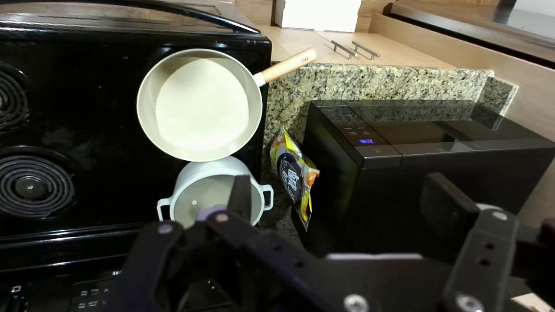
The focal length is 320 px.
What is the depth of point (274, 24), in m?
1.538
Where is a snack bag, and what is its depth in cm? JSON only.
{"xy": [293, 177], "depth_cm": 86.3}
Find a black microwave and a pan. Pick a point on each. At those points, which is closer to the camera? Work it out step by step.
Black microwave: at (389, 181), depth ≈ 74.1 cm
Pan: at (200, 103), depth ≈ 83.4 cm
Compare the depths: 74.1 < 83.4
Answer: black microwave
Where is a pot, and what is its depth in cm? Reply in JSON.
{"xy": [208, 191], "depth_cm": 85.4}
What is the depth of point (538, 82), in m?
0.997
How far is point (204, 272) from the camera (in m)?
0.116
